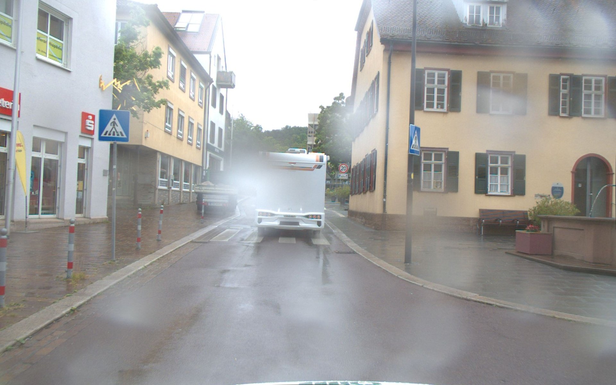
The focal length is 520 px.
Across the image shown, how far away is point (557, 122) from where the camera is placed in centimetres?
2061

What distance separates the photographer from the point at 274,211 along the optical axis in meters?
16.2

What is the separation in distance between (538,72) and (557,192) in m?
4.65

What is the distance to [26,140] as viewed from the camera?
1446cm

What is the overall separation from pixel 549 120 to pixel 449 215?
5.43 m

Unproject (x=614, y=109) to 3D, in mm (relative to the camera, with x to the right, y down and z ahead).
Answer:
(12005, -3017, 20606)

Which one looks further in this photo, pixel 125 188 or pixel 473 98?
pixel 125 188

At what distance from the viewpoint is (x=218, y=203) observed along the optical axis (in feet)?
86.1

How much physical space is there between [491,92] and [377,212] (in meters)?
8.96

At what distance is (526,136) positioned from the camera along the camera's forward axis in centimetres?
2060

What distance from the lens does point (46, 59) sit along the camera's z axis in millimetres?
15618

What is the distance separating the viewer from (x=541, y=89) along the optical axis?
20.6 meters

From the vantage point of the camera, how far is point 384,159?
20.4 m

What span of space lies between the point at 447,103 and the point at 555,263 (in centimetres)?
1079

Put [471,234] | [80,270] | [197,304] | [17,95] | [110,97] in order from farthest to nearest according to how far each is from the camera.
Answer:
[471,234], [110,97], [17,95], [80,270], [197,304]

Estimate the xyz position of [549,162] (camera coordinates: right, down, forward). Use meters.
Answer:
(9.40, -1.02, 20.57)

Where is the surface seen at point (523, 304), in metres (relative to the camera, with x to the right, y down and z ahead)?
(2.86, 1.49, 7.06)

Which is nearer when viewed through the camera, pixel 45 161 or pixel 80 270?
pixel 80 270

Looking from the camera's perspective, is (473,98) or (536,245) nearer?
(536,245)

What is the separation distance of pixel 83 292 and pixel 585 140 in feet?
63.8

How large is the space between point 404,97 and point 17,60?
13308 mm

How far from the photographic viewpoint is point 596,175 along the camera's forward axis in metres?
21.9

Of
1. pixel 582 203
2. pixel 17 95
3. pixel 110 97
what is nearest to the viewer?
pixel 17 95
